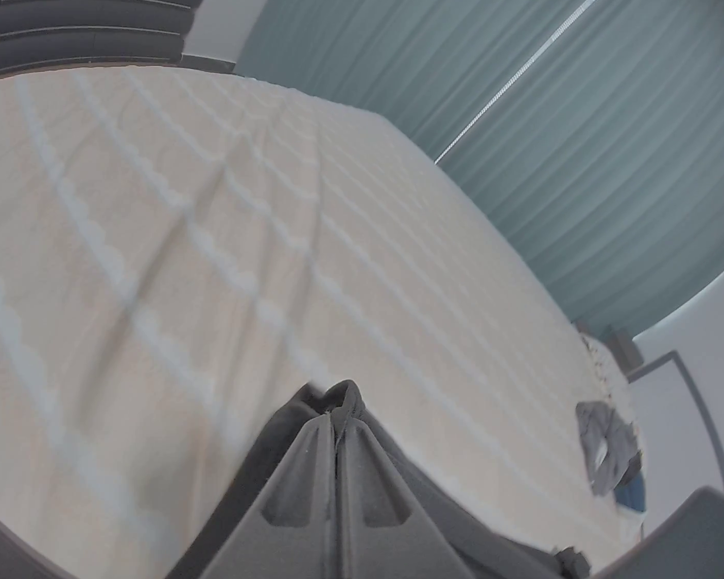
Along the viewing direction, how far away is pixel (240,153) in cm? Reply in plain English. The distance from the camera to pixel (240,153) is 28.2 centimetres.
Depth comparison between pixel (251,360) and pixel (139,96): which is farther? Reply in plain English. Out of pixel (251,360) and pixel (139,96), the one further from the camera is pixel (139,96).
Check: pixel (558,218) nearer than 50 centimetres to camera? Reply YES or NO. NO
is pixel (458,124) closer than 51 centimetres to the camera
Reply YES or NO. NO
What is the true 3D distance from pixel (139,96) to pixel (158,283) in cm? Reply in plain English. The segment joining pixel (139,96) and pixel (158,283) has a length of 29.7 centimetres.
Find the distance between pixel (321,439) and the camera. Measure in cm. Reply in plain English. The distance from the camera to pixel (321,439) is 7.5 centimetres.
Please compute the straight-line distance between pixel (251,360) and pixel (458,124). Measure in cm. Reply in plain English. The direct distance between pixel (251,360) and pixel (458,124) works out to 155.6 centimetres.
